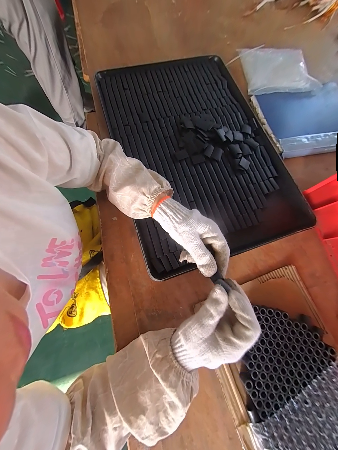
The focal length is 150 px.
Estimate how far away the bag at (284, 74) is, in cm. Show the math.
Opposite edges: (247, 87), (320, 83)
Physical span ≈ 23.3 cm
Apparent span = √((320 − 247)² + (87 − 83)²) = 73 px
Distance = focal length × physical span ÷ apparent span = 150 × 23.3 ÷ 73 = 47.9 cm
